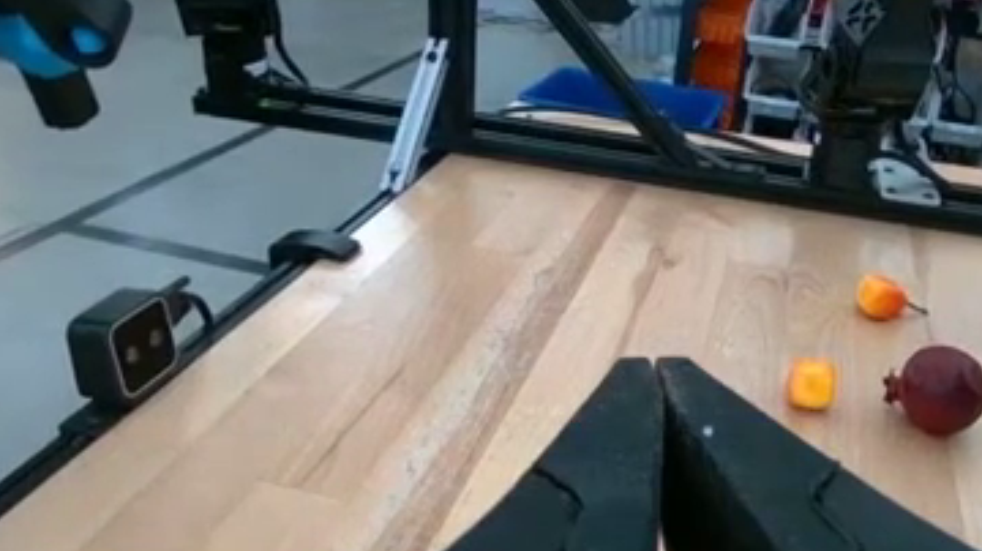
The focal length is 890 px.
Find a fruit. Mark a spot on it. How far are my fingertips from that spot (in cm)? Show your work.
Where the fingertips would meet: pixel (649, 396), depth ≈ 10.9 cm
Fruit: pixel (936, 388), depth ≈ 47.7 cm
Ahead = object depth − fingertip depth = 47.7 − 10.9 = 36.8 cm
Right of the fingertips ≈ 19.1 cm
Down from the fingertips ≈ 5.9 cm
Distance = √(ahead² + right² + down²) = √(36.8² + 19.1² + 5.9²) = 41.9 cm
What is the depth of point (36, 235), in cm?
244.3
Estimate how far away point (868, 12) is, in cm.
68.6
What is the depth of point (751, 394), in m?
0.51
